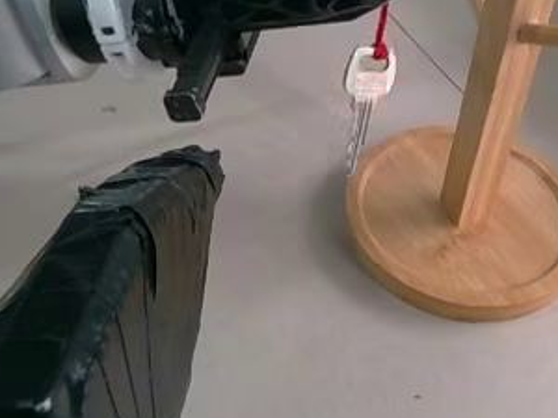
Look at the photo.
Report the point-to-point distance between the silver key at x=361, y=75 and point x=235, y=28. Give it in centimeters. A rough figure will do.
6 cm.
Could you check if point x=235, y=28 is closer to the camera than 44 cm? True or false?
True.
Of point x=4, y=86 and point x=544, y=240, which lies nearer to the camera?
Point x=4, y=86.
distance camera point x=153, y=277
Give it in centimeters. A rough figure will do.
8 cm.
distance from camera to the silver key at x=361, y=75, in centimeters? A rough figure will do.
32 cm.
